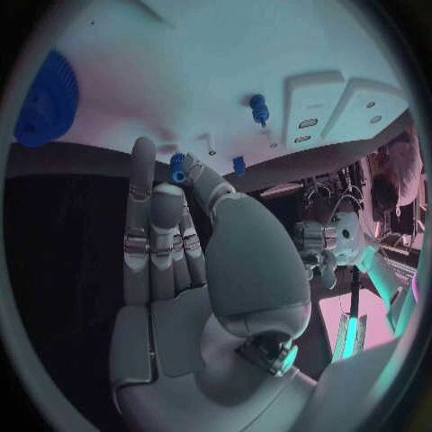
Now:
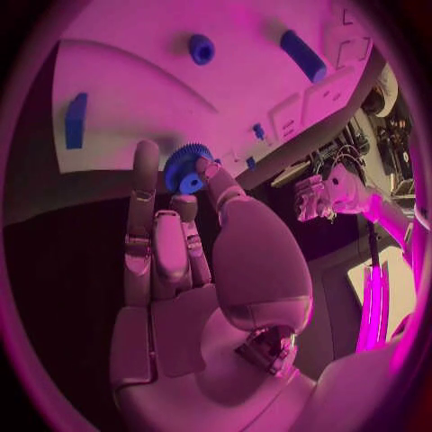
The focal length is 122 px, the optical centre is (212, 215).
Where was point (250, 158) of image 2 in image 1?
[239, 158]
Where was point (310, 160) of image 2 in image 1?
[303, 183]
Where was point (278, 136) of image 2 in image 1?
[287, 136]
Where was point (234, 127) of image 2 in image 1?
[209, 81]
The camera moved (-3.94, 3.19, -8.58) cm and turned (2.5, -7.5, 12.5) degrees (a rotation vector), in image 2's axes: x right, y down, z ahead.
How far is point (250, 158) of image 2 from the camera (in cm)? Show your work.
Same point in image 1: (239, 158)
Lens distortion: too large to triangulate
Depth ≈ 27.2 cm
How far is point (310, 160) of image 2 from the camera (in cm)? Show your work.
Same point in image 1: (303, 183)
Lens distortion: too large to triangulate
Depth ≈ 123.1 cm
